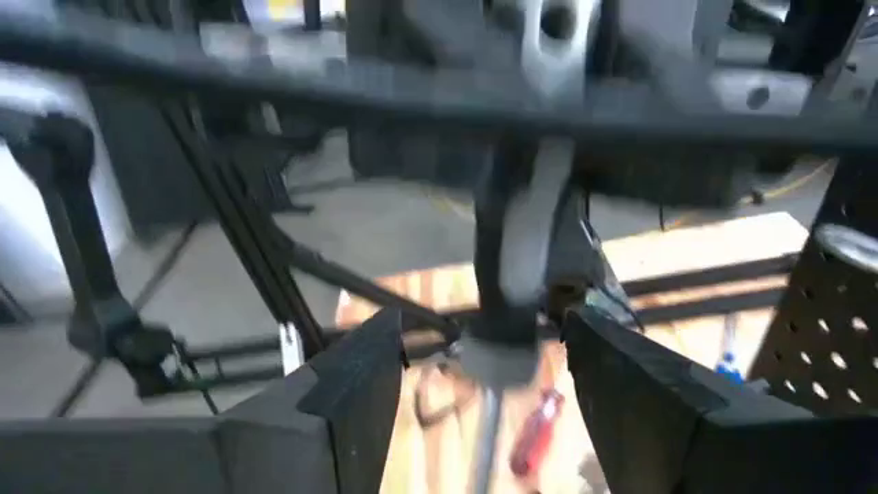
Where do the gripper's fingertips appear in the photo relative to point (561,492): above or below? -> In the photo, the gripper's fingertips are above point (561,492).
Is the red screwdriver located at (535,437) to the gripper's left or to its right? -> It's right for the red screwdriver located at (535,437).
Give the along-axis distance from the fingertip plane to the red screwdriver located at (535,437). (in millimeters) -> 286 mm ahead.
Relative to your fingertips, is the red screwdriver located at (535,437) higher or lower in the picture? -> In the picture, the red screwdriver located at (535,437) appears lower than the fingertips.
